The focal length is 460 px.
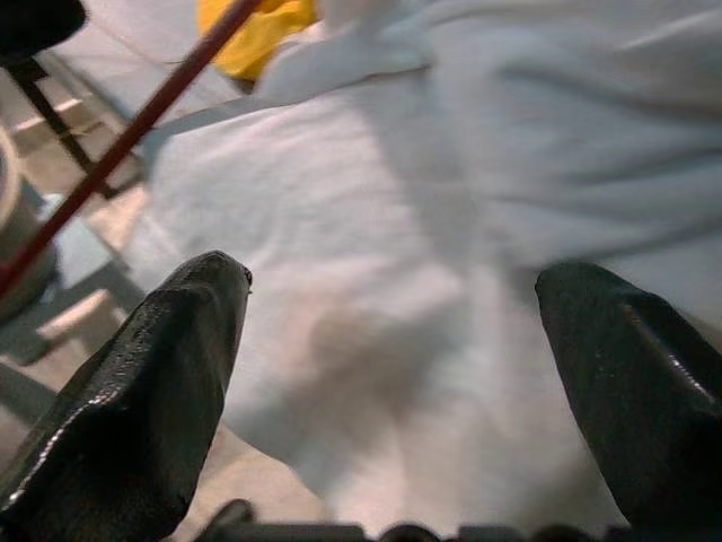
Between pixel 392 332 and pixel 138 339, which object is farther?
pixel 392 332

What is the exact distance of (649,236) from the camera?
95mm

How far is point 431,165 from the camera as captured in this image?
136mm

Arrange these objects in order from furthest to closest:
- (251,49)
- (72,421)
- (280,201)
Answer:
(251,49)
(280,201)
(72,421)

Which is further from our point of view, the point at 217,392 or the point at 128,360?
the point at 217,392

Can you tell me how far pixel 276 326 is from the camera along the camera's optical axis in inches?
5.40

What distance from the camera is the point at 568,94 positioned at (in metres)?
0.097

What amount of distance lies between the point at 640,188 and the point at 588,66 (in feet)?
0.090

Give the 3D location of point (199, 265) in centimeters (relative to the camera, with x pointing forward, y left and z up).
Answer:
(9.2, 3.2, 0.0)

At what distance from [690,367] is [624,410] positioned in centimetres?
1.4

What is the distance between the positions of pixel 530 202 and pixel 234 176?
101 mm

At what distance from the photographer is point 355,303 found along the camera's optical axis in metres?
0.129

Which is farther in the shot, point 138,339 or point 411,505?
point 411,505

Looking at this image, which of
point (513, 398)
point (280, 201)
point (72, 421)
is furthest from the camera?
point (280, 201)

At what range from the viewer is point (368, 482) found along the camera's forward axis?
0.390 ft

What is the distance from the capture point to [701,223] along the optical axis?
9.1 cm

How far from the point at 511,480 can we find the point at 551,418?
1.6 centimetres

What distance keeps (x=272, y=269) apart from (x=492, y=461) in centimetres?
8.3

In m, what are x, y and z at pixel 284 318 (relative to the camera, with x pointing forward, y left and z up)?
(0.137, 0.022, -0.016)

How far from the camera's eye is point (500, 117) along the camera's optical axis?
108mm

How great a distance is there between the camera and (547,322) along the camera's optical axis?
0.327 feet

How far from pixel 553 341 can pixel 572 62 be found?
5.9 cm

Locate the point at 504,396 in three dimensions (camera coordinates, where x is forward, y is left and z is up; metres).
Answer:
(0.108, -0.034, -0.031)
